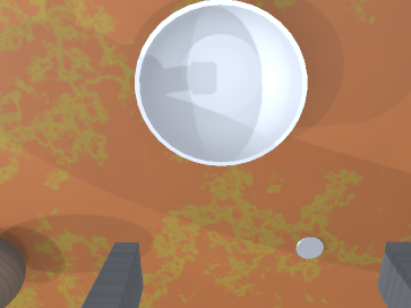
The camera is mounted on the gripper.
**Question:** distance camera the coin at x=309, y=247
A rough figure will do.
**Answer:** 0.33 metres

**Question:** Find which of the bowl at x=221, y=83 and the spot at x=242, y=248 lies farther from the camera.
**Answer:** the spot at x=242, y=248

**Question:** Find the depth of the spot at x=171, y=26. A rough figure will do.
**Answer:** 0.22 metres

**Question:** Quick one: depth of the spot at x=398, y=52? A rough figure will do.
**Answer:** 0.25 metres

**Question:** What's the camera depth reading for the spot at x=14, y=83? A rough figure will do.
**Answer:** 0.28 metres

